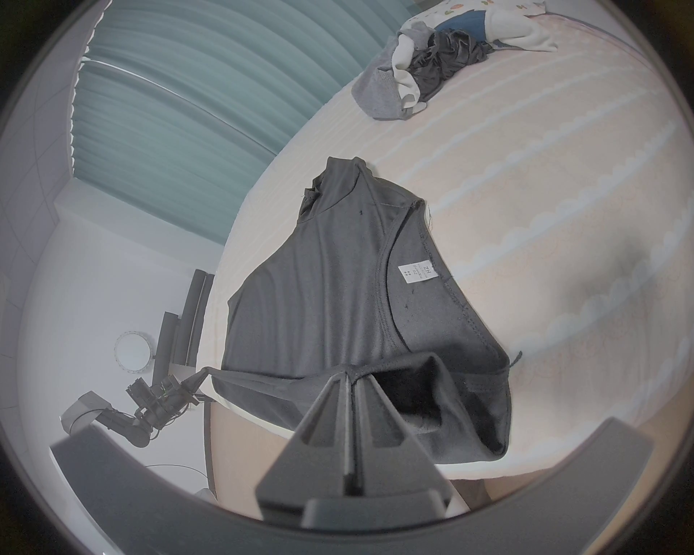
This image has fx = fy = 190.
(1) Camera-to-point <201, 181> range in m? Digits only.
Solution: 1.504
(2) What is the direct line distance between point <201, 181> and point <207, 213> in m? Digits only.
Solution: 0.456
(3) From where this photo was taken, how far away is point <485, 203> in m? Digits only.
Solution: 0.144
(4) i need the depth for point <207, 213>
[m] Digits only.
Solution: 1.865
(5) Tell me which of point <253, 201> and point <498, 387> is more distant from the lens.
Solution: point <253, 201>
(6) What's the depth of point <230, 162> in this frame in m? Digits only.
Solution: 1.410
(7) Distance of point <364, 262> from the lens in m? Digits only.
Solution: 0.220
